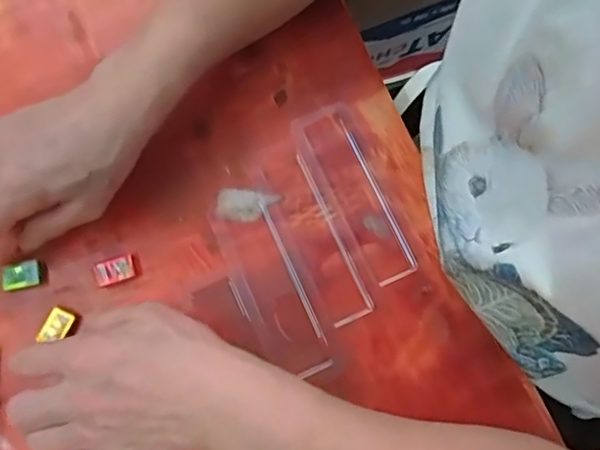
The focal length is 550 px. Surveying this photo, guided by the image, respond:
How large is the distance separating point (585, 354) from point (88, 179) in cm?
30.6

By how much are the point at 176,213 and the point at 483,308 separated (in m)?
0.21

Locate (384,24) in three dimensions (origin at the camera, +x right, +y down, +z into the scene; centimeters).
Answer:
(13.6, -32.5, 89.5)

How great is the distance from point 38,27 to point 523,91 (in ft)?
1.16

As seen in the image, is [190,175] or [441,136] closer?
[441,136]

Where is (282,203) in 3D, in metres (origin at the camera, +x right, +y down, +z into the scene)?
(-0.013, -0.015, 0.389)

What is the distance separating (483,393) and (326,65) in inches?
10.05

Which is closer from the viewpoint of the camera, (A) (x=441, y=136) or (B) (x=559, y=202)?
(B) (x=559, y=202)

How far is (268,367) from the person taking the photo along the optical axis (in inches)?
11.35

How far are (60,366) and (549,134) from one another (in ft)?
0.91

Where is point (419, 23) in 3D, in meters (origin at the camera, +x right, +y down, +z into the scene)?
(0.205, -0.344, 0.944)

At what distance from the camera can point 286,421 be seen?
0.885 ft

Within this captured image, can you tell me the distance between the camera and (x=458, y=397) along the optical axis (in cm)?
36.0

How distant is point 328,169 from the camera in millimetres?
393

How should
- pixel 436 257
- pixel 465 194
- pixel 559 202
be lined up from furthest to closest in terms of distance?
pixel 436 257, pixel 465 194, pixel 559 202

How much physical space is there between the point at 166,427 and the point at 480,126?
23.2 centimetres

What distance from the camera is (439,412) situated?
359mm

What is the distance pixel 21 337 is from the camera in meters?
0.37

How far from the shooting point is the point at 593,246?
237 mm

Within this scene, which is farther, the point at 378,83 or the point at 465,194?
the point at 378,83

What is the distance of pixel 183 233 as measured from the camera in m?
0.39

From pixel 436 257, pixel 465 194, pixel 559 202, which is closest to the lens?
pixel 559 202

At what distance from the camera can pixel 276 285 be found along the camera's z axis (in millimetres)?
378
